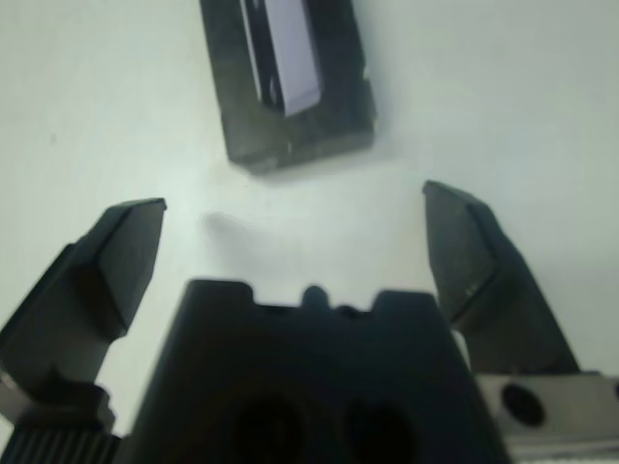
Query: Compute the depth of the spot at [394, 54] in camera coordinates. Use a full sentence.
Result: The camera sees the spot at [394, 54] at a depth of 13.1 cm.
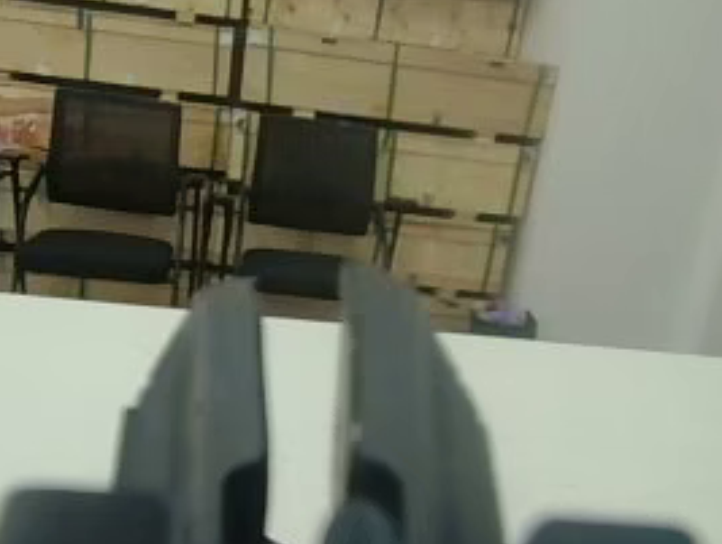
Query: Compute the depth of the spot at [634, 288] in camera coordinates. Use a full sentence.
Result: The camera sees the spot at [634, 288] at a depth of 292.4 cm.
